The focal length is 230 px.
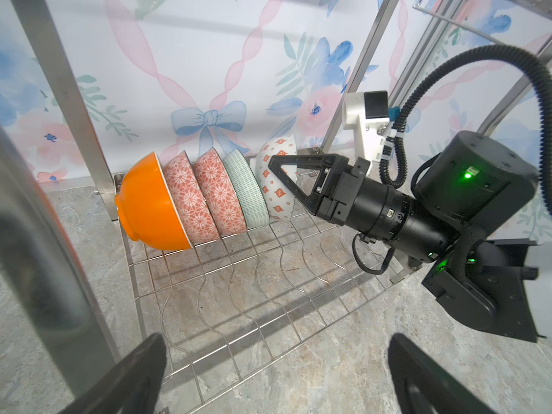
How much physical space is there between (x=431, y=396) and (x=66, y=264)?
13.6cm

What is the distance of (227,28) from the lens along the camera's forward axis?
0.368 meters

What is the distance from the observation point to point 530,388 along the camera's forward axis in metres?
0.334

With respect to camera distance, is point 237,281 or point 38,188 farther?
point 237,281

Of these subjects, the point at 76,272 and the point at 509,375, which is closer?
the point at 76,272

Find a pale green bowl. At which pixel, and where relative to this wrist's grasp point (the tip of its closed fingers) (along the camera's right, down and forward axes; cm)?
(245,193), offset (-3.9, -6.8, 20.0)

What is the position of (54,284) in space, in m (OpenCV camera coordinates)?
(-0.087, 0.028, 0.092)

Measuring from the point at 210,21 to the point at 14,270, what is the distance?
15.23 inches

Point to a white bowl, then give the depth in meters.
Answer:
[281, 147], 0.290 meters

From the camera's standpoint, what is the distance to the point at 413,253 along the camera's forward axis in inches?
9.28

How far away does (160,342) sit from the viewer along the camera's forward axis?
0.297 feet

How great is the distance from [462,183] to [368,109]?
0.389 feet

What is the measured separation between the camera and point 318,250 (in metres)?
0.406

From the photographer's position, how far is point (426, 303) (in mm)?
388

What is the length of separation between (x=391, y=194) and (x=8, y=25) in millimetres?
456

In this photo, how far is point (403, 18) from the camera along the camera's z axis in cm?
50.4

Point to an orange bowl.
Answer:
[149,208]

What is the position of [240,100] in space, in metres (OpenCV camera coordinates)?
(-0.068, -0.192, 0.458)

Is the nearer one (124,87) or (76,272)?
(76,272)

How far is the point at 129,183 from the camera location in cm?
24.9
